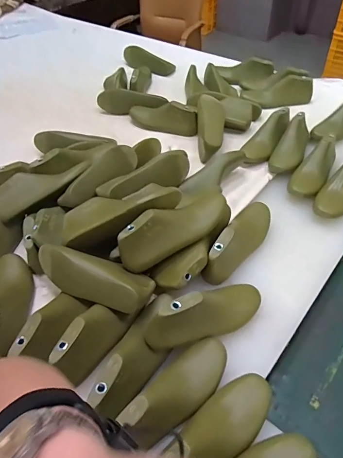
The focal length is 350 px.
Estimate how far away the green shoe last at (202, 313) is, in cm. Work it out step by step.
Edges: (144, 331), (261, 300)
True size: about 20.9 cm
Size in the image = sqrt((261 - 144)^2 + (331 - 300)^2) = 121 px
Distance from the camera = focal length * true size / size in the image = 350 * 20.9 / 121 = 60.5 cm
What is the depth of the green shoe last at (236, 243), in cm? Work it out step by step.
Edges: (269, 209), (202, 277)
True size: about 19.9 cm
Size in the image = sqrt((269 - 202)^2 + (277 - 209)^2) = 95 px
Distance from the camera = focal length * true size / size in the image = 350 * 19.9 / 95 = 73.3 cm
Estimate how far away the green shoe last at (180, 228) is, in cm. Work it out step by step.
Edges: (119, 257), (224, 197)
True size: about 23.0 cm
Size in the image = sqrt((224 - 119)^2 + (257 - 197)^2) = 121 px
Distance from the camera = focal length * true size / size in the image = 350 * 23.0 / 121 = 66.5 cm
